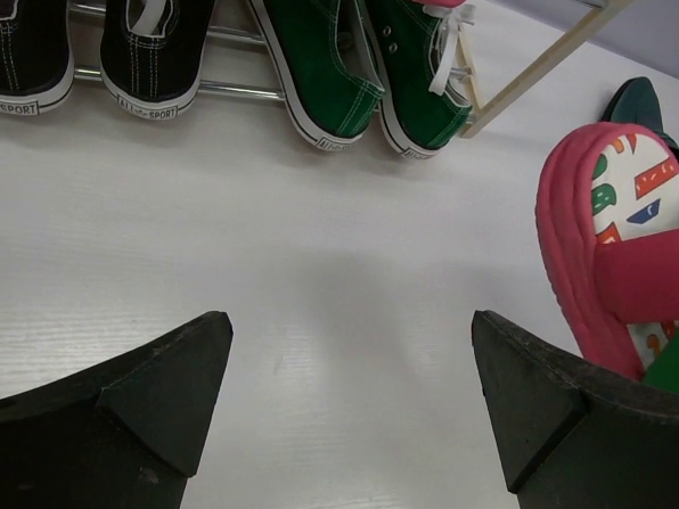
> Suppose a light puff of air blows the dark sneaker at pixel (155, 30) slightly toward the camera's left. Do the dark sneaker at pixel (155, 30) and the green sneaker at pixel (333, 96) end up further apart or closer together?
Further apart
> Which direction word would mislead someone about where the green sneaker at pixel (333, 96) is relative to the dark sneaker at pixel (155, 30), right or left?
Left
